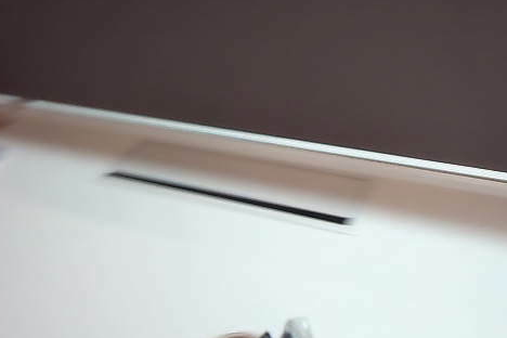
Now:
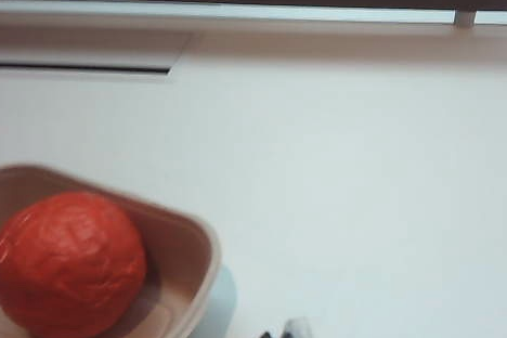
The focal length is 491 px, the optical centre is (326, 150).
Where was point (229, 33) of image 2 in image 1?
[401, 182]
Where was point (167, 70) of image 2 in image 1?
[347, 221]
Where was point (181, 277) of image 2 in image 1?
out of view
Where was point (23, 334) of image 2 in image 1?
out of view
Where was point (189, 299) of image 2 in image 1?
out of view
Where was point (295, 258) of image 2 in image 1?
out of view
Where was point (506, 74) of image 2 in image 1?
out of view
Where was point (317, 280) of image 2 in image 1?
out of view
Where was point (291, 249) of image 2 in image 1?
out of view
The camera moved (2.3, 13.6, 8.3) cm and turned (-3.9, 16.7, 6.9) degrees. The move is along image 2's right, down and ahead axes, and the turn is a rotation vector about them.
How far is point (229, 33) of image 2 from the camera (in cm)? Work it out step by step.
Same point in image 1: (401, 182)
Lens distortion: small
Without the rotation = (401, 182) rotated by (3.9, -16.7, -6.9) degrees = (258, 148)
Disparity in y = 148 - 33 = 115 px
Pixels from centre = 148 - 150 = -2 px
Depth = (focal length * move down - pixels from centre * move ahead) / disparity = (491 * 13.6 - (-2) * 8.3) / 115 = (6677.6 - (-16.6)) / 115 = 6694.2 / 115 = 58.2 cm
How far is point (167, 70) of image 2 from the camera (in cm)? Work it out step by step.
Same point in image 1: (347, 221)
Lens distortion: small
Without the rotation = (347, 221) rotated by (3.9, -16.7, -6.9) degrees = (209, 194)
Disparity in y = 194 - 70 = 124 px
Pixels from centre = 194 - 150 = 44 px
Depth = (focal length * move down - pixels from centre * move ahead) / disparity = (491 * 13.6 - 44 * 8.3) / 124 = (6677.6 - 365.2) / 124 = 6312.4 / 124 = 50.9 cm
